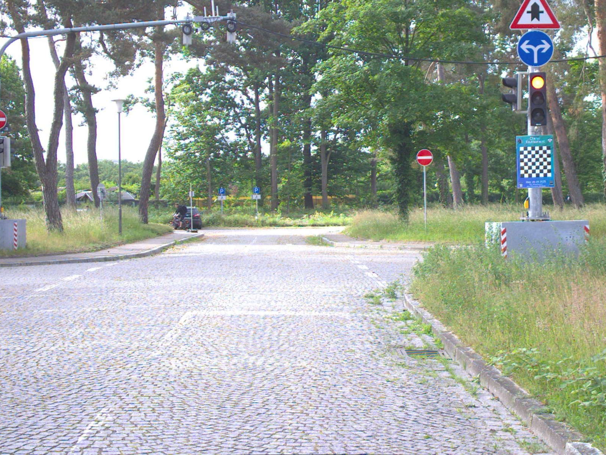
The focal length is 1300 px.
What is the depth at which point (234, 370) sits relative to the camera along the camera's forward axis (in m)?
11.6

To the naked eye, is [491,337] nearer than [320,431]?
No

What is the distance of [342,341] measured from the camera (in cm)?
1442

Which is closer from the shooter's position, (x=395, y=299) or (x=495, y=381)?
(x=495, y=381)

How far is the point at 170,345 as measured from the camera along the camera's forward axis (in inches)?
536

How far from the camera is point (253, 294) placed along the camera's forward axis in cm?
2133

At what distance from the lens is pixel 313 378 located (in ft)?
36.9

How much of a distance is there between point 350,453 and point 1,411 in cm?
288

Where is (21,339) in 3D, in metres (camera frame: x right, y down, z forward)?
(-3.29, 1.30, 15.21)

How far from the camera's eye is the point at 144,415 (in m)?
9.23

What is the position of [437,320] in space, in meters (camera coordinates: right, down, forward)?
(1.69, 1.15, 16.24)

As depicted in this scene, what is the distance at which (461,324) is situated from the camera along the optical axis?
15.1m

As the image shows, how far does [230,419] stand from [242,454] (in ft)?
3.96

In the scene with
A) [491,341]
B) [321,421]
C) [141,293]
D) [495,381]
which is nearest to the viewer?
[321,421]

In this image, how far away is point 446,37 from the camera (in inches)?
2055

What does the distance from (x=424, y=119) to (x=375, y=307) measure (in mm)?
29164

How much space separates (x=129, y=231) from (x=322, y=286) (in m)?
28.1

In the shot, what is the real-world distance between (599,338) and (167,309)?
9.45 m

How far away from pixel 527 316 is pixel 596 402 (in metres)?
3.73

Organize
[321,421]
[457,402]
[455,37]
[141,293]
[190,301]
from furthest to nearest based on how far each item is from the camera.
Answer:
1. [455,37]
2. [141,293]
3. [190,301]
4. [457,402]
5. [321,421]

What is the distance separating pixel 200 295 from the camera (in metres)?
20.7

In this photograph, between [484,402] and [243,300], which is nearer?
[484,402]

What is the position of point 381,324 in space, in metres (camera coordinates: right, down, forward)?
(1.01, 1.24, 16.59)
